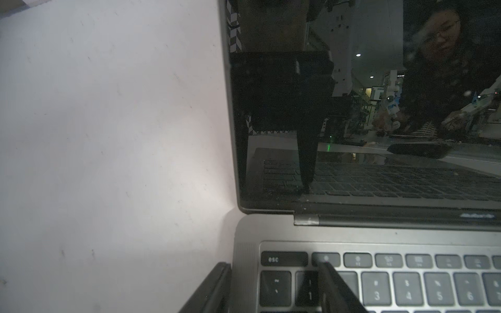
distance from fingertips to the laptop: 8 centimeters
